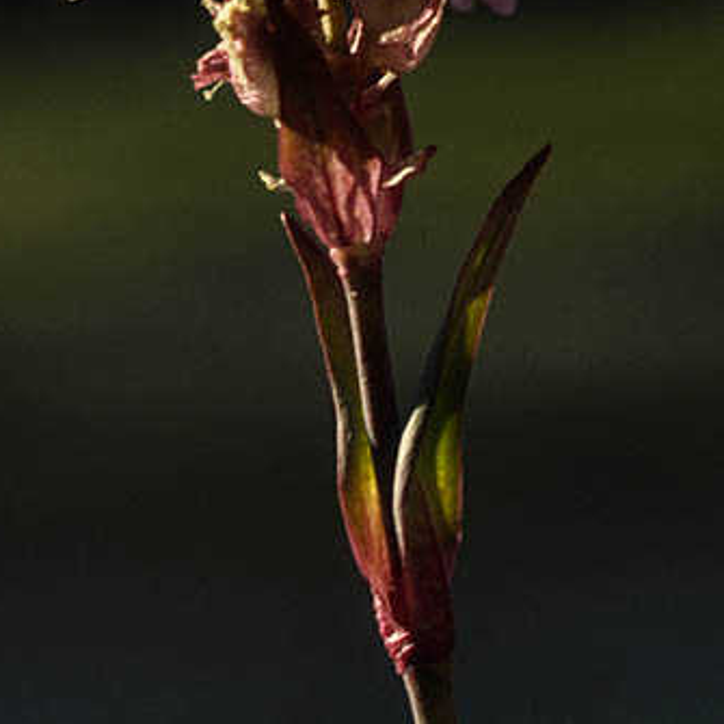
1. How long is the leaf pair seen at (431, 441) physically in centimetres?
~2.1 cm
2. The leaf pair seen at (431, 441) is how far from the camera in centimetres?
~11.0 cm
